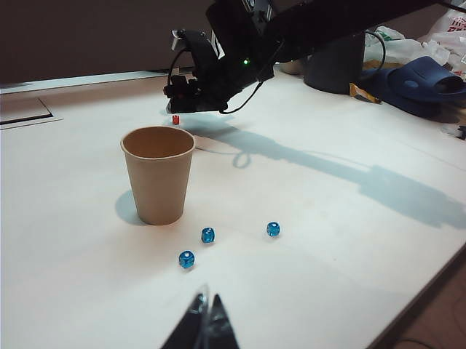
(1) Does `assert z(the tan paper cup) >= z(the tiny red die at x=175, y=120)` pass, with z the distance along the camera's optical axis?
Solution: no
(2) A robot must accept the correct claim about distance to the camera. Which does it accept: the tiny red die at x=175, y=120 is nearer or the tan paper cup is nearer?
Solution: the tan paper cup is nearer
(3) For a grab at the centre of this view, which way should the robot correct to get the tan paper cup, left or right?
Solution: left
